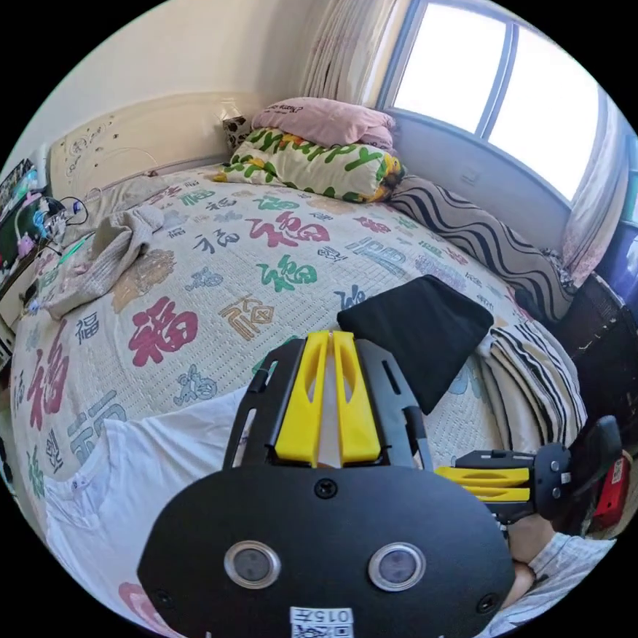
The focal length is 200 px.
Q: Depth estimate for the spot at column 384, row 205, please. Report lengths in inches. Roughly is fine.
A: 36 inches
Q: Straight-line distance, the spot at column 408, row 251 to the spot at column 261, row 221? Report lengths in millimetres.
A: 462 millimetres
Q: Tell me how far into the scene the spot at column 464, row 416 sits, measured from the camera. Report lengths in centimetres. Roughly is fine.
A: 26 centimetres
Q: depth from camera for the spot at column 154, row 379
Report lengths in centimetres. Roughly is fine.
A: 23 centimetres
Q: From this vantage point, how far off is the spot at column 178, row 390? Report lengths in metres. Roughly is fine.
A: 0.23 metres
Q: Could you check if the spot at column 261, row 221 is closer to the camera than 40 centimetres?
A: No
